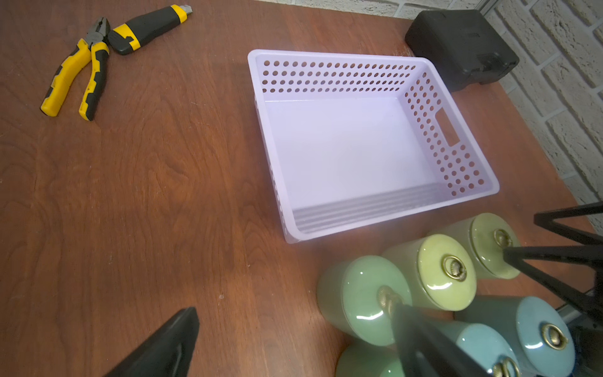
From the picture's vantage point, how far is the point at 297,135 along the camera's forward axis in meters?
0.359

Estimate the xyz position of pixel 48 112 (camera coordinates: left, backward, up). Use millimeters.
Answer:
(315, -267, 96)

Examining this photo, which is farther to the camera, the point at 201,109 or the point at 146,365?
the point at 201,109

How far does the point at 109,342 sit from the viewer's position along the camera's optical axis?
0.707 feet

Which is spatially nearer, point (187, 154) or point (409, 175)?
point (187, 154)

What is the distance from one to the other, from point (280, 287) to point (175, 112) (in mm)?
287

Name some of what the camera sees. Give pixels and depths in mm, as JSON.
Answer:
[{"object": "yellow-green tea canister", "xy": [486, 248], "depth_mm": 271}]

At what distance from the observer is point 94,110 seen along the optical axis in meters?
0.287

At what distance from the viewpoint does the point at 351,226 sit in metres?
0.233

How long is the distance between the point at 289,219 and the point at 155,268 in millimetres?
170

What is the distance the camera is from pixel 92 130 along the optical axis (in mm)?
284

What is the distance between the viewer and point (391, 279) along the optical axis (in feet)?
0.704

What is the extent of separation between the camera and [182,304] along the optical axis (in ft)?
0.792

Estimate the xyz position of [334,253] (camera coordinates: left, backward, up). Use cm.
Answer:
(-5.3, -30.6, -8.3)

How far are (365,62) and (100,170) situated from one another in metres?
0.421

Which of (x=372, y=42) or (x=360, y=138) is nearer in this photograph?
(x=360, y=138)

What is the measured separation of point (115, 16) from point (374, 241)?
54.9 cm

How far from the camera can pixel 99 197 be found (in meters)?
0.258
